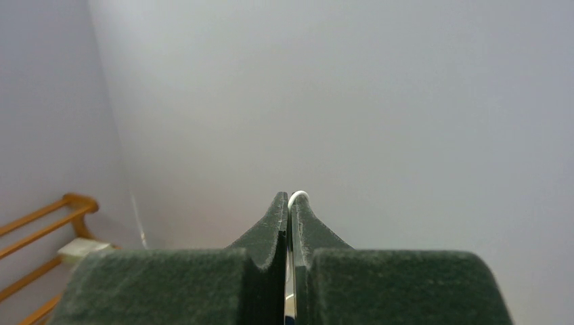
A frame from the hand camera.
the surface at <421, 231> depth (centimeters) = 61.4
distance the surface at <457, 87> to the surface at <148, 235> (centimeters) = 95.4
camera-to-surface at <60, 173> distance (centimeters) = 71.5
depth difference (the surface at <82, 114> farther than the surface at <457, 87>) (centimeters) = 25.1
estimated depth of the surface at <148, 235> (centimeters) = 95.9
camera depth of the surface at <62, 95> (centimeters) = 69.3
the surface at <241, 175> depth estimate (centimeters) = 72.7
